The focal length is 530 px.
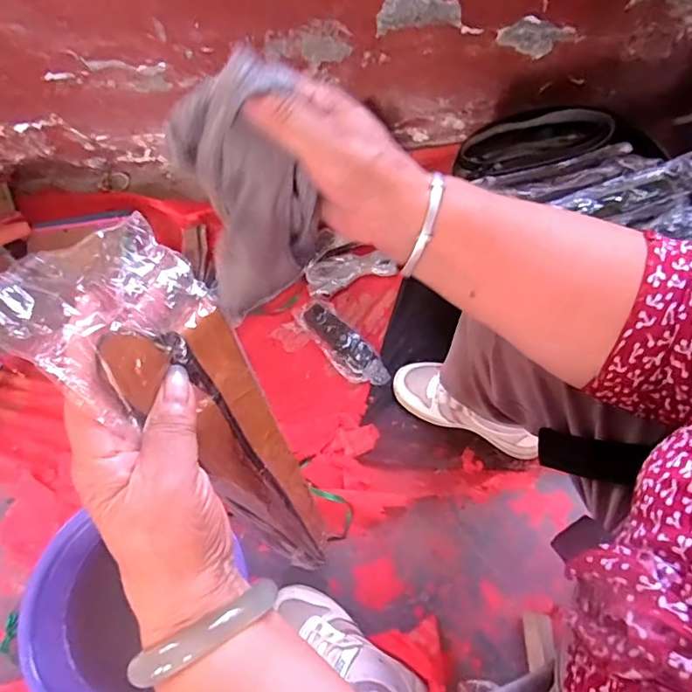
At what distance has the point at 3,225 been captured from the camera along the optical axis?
100.6cm

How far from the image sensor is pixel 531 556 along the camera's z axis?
0.754 m

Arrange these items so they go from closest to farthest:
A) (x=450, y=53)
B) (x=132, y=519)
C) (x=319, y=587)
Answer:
(x=132, y=519) → (x=319, y=587) → (x=450, y=53)

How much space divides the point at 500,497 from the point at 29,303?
2.358ft

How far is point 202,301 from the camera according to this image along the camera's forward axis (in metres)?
0.268

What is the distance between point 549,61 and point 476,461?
0.707m

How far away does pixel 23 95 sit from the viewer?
96.8 centimetres

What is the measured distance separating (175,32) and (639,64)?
800mm

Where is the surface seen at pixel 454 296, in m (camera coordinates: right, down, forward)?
(0.071, -0.032, 0.347)

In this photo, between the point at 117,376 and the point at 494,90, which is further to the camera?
the point at 494,90

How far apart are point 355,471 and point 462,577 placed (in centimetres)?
21.3

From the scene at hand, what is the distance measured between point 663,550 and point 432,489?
55.9 cm

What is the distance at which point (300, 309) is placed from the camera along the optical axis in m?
0.943

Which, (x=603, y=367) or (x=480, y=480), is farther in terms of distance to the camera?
(x=480, y=480)

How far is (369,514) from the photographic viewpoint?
2.617 ft

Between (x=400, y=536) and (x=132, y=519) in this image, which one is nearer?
(x=132, y=519)

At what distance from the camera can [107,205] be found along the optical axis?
114.0 centimetres

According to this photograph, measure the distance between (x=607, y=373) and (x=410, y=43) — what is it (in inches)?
30.41

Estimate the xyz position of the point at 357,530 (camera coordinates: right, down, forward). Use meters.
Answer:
(0.018, 0.276, 0.790)

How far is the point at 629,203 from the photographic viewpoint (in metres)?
0.735

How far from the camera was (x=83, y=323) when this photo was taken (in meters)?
0.225

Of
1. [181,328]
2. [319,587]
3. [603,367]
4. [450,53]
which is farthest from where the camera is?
[450,53]

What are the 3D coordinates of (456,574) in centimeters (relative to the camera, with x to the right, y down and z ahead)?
(15.8, 32.6, 75.3)
